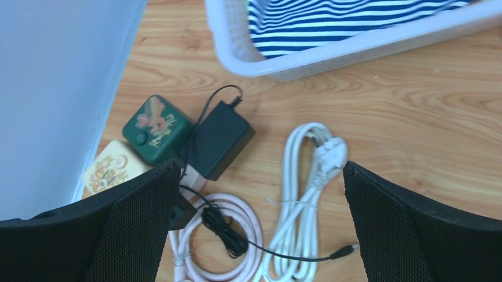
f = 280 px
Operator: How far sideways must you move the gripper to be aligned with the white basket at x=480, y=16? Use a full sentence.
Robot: Centering the tool tip on the white basket at x=480, y=16 calls for a sideways translation of 6.6in right.
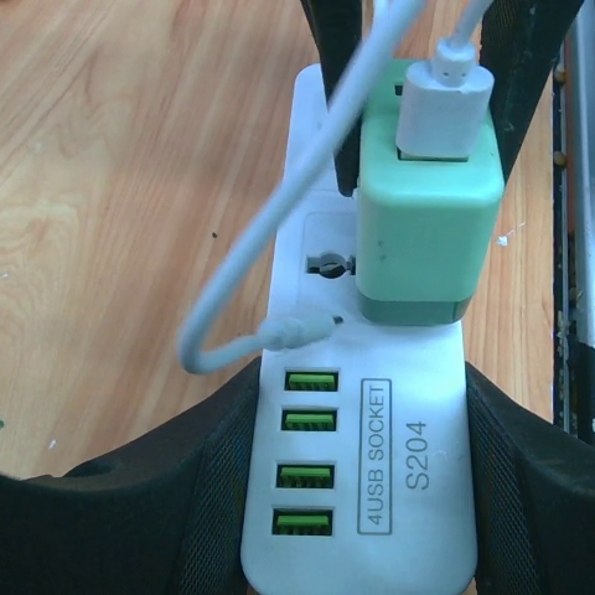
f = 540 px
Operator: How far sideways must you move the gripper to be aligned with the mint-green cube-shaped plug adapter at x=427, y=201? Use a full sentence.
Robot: Centering the tool tip on the mint-green cube-shaped plug adapter at x=427, y=201 calls for a sideways translation of 0.4in right.
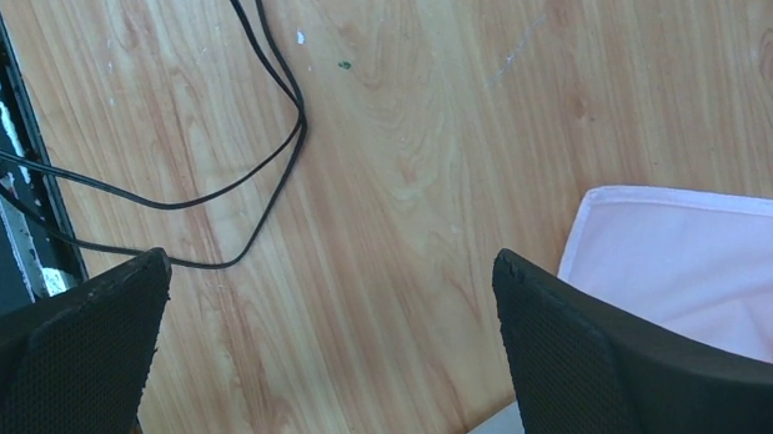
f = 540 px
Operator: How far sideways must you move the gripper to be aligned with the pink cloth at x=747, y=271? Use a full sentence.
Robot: Centering the tool tip on the pink cloth at x=747, y=271 calls for a sideways translation of 8.1in right.
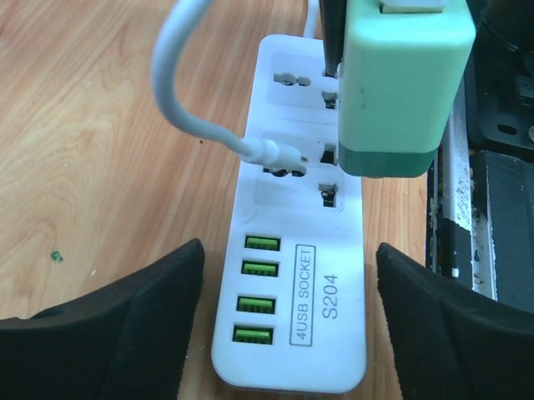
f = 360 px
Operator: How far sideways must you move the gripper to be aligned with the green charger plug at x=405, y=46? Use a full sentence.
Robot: Centering the tool tip on the green charger plug at x=405, y=46 calls for a sideways translation of 0.9in right.
